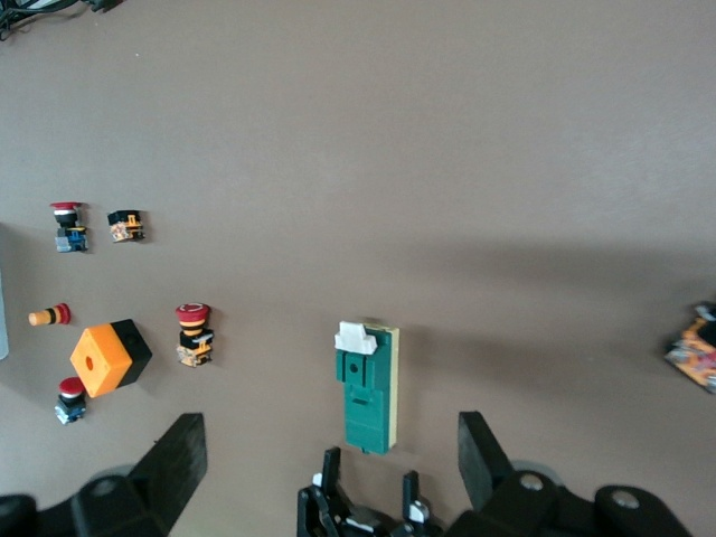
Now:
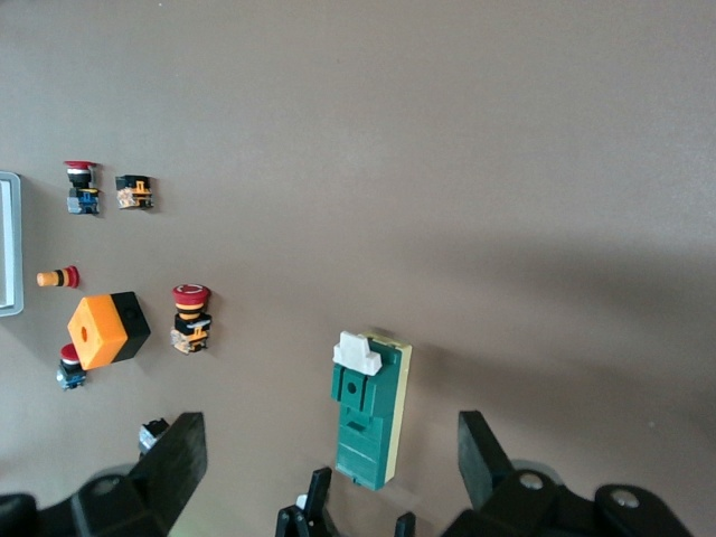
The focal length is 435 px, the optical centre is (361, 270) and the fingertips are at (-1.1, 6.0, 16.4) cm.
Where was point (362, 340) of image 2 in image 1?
[358, 326]
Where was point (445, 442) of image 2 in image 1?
[438, 404]
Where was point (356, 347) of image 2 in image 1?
[354, 332]
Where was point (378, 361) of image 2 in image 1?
[374, 342]
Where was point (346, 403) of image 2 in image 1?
[349, 382]
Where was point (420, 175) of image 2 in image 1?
[393, 186]
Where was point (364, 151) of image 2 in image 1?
[342, 170]
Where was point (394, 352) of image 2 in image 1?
[385, 335]
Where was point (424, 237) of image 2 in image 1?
[402, 238]
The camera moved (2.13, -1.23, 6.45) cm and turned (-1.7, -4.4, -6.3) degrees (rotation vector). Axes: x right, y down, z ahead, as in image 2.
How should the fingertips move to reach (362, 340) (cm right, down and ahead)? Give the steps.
Match in image 1: (358, 326)
Lens distortion: small
Without the rotation = (358, 326) rotated by (1.7, 4.4, 6.3) degrees = (386, 314)
Parallax in y = 314 - 340 = -26 px
Pixels from centre = 314 - 270 = 44 px
Depth = (focal length × move down - pixels from centre × move ahead) / parallax = (435 × (-1.23) - 44 × 6.45) / (-26) = (-535.05 - 283.8) / (-26) = -818.85 / (-26) = 31.5 cm
Right of the camera = (x - centre x) × depth / focal length = (362 - 361) × 31.5 / 435 = 0.1 cm
Down from the camera = (y - centre y) × depth / focal length = (340 - 270) × 31.5 / 435 = 5.1 cm
From the fingertips = (right, down, depth) - fingertips = (0.1, 5.1, 31.5) - (-1.1, 6.0, 16.4) = (1.2, -0.9, 15.1) cm
Between the fingers? no
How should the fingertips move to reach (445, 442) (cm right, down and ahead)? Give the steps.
Match in image 1: (438, 404)
Lens distortion: small
Without the rotation = (438, 404) rotated by (1.7, 4.4, 6.3) degrees = (457, 401)
Parallax in y = 401 - 442 = -41 px
Pixels from centre = 401 - 270 = 131 px
Depth = (focal length × move down - pixels from centre × move ahead) / parallax = (435 × (-1.23) - 131 × 6.45) / (-41) = (-535.05 - 844.95) / (-41) = -1380 / (-41) = 33.7 cm
Right of the camera ≈ 6.6 cm
Down from the camera ≈ 13.5 cm
From the fingertips = (right, down, depth) - fingertips = (6.6, 13.5, 33.7) - (-1.1, 6.0, 16.4) = (7.7, 7.5, 17.3) cm
Between the fingers? no
